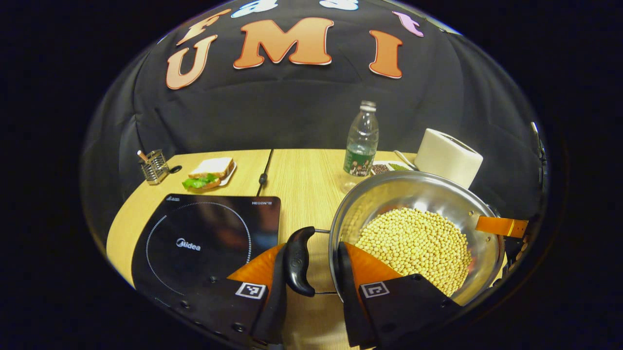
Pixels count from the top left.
[request] Guess how far the point at column 422, row 82 is from the lens.
[reply] The point at column 422, row 82 sits 43.0cm from the camera.
[request] What's the camera depth reading for the point at column 286, row 175?
[reply] The point at column 286, row 175 lies at roughly 36.8cm from the camera.
[request] Which has the lower depth value, the point at column 416, row 196 or the point at column 266, row 191?
[reply] Of the two, the point at column 416, row 196 and the point at column 266, row 191, the one nearest the camera is the point at column 416, row 196.
